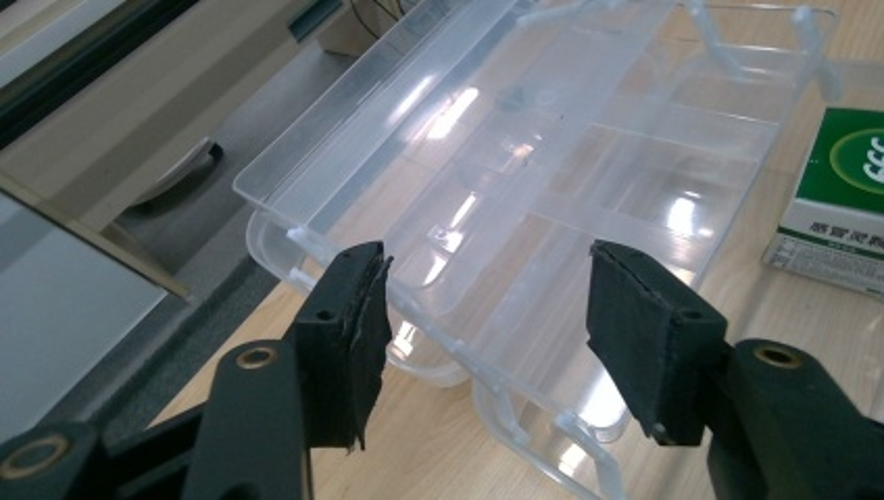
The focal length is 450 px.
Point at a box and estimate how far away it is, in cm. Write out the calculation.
Pixel: (826, 244)
Endpoints: (823, 119), (823, 278)
Size in the image = 278 - 119 = 159 px
Actual size: about 10.5 cm
Depth = focal length * actual size / size in the image = 450 * 10.5 / 159 = 29.7 cm
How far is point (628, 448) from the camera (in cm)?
29.6
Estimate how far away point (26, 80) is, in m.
0.928
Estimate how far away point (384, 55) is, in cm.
29.8
